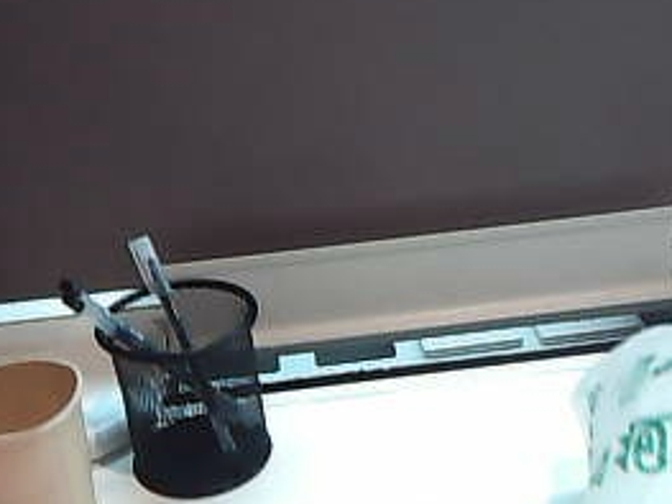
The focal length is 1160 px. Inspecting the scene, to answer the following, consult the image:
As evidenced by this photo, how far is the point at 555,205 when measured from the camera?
0.842 m

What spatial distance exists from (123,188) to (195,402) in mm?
219

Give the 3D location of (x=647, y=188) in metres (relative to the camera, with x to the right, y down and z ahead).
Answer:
(0.226, -0.046, 0.842)

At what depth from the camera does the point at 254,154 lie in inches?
31.79

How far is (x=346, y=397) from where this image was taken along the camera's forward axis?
73.8 centimetres

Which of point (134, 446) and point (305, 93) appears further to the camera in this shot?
point (305, 93)

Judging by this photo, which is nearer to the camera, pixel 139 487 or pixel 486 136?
pixel 139 487

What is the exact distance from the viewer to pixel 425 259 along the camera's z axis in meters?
0.817

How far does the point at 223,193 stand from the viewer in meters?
0.819

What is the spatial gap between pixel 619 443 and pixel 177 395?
27.5cm

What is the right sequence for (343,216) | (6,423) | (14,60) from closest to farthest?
1. (6,423)
2. (14,60)
3. (343,216)

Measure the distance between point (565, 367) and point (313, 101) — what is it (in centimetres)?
24.5

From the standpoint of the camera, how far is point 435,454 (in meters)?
0.674

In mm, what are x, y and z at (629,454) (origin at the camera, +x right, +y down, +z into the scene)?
(115, 79, 445)

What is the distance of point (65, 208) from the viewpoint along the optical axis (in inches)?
32.11

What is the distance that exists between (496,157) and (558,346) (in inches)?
5.65

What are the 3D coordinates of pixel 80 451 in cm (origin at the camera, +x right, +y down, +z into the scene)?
(-13.4, 10.4, 60.4)

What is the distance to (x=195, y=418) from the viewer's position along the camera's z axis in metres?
0.651

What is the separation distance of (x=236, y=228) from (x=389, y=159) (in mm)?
119

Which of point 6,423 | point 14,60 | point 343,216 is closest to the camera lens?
point 6,423

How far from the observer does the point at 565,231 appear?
816mm

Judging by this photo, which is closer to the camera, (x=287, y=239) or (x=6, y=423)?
(x=6, y=423)

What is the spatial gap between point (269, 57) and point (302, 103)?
1.49 inches
